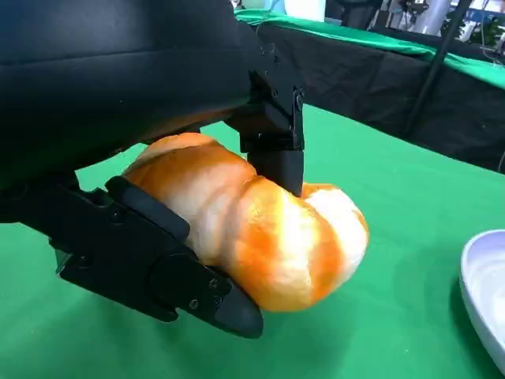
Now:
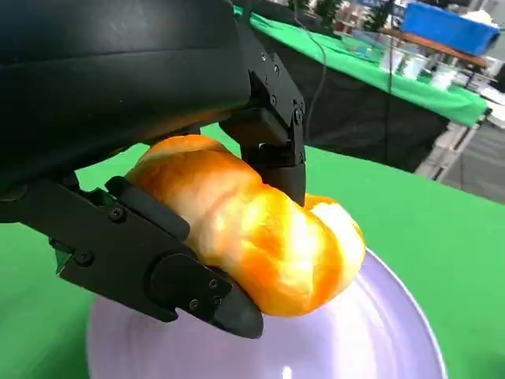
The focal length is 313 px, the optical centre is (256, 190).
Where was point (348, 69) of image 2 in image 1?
out of view
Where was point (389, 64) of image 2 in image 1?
out of view
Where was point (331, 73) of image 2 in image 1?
out of view
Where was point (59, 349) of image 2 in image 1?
[432, 344]
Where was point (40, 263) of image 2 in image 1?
[373, 266]
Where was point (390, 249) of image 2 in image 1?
out of view
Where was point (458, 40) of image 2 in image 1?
out of view
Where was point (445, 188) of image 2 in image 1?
out of view
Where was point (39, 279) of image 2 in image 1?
[380, 279]
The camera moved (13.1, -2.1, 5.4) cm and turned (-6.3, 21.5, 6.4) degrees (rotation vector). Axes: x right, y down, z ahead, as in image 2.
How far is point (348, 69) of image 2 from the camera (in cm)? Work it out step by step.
In image 1: out of view, so can't triangulate
Depth: about 81.0 cm
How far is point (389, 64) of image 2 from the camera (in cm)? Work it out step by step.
In image 1: out of view, so can't triangulate
Depth: about 81.7 cm
